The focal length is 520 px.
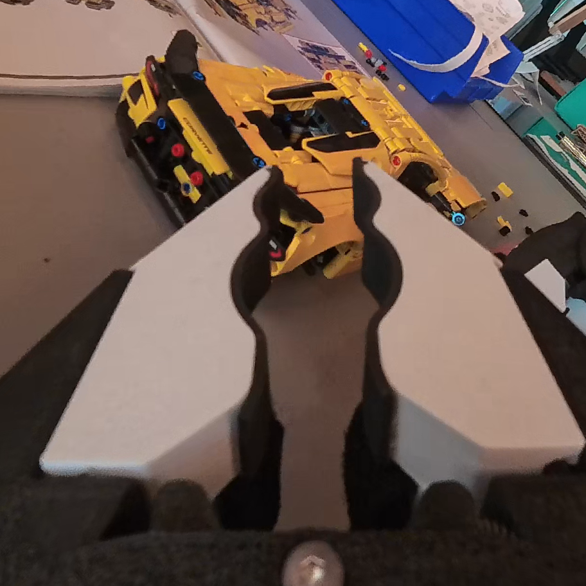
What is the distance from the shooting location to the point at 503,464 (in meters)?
0.066

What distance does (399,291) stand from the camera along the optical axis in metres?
0.095

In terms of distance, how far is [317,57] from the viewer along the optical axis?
0.462m

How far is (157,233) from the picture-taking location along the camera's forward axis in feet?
0.730

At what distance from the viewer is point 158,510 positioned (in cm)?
6.6

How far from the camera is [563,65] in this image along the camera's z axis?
356.0 centimetres

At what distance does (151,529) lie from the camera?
6.9 cm

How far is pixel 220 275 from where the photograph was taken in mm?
94
